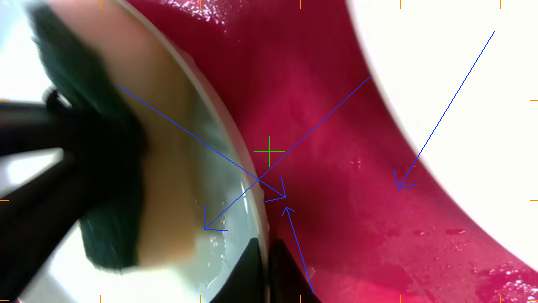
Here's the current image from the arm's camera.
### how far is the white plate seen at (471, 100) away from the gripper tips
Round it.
7cm.

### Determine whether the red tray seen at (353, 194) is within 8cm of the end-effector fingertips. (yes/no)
Yes.

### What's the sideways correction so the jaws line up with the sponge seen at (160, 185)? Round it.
Left: 4cm.

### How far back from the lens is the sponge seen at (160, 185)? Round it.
10cm.

